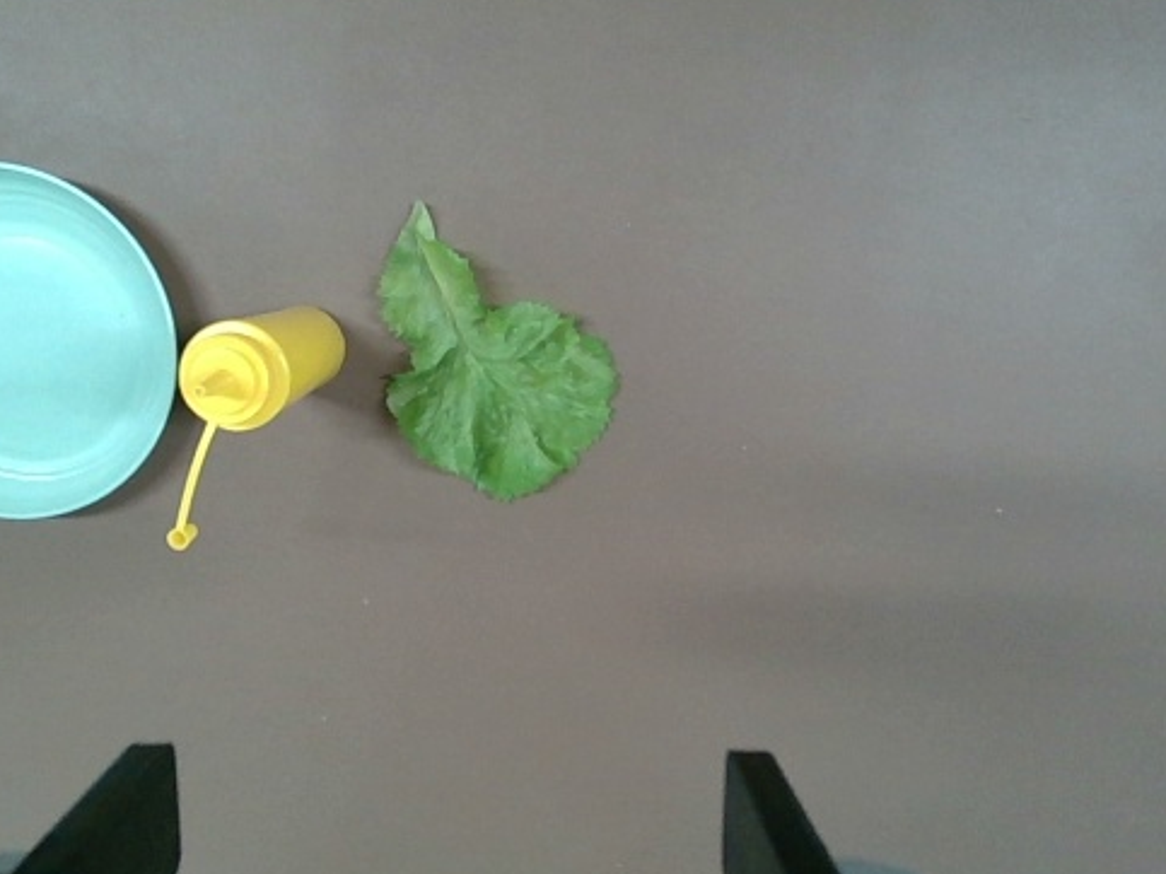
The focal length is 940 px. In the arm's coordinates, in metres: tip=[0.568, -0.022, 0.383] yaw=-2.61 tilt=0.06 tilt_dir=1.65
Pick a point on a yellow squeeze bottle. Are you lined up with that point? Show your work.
Yellow squeeze bottle: pixel (261, 365)
Going straight down, the gripper lands at: (511, 424)
Gap right in the image: about -0.100 m
Gap up in the image: about 0.049 m
Image right, in the arm's axes = (cos(yaw), sin(yaw)) = (cos(-2.61), sin(-2.61)) = (-0.862, -0.507)
Image up, in the arm's axes = (-sin(yaw), cos(yaw)) = (0.507, -0.862)
Move = gap right * image right + gap up * image up = -0.100 * (-0.862, -0.507) + 0.049 * (0.507, -0.862) = (0.111, 0.008) m
Target = tip + move = (0.568, -0.022) + (0.111, 0.008) = (0.679, -0.014) m
Distance to move = sqrt(0.111^2 + 0.008^2) = 0.111 m
Lined up (within 0.02 m)? 0.111 >= 0.02, so no
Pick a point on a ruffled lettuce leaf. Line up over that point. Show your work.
Ruffled lettuce leaf: pixel (498, 375)
Going straight down, the gripper lands at: (511, 424)
Gap right in the image: about -0.007 m
Gap up in the image: about 0.028 m
Image right, in the arm's axes = (cos(yaw), sin(yaw)) = (cos(-2.61), sin(-2.61)) = (-0.862, -0.507)
Image up, in the arm's axes = (-sin(yaw), cos(yaw)) = (0.507, -0.862)
Move = gap right * image right + gap up * image up = -0.007 * (-0.862, -0.507) + 0.028 * (0.507, -0.862) = (0.020, -0.021) m
Target = tip + move = (0.568, -0.022) + (0.020, -0.021) = (0.588, -0.043) m
Distance to move = sqrt(0.020^2 + (-0.021)^2) = 0.029 m
Lined up already (within 0.02 m)? 0.029 >= 0.02, so no
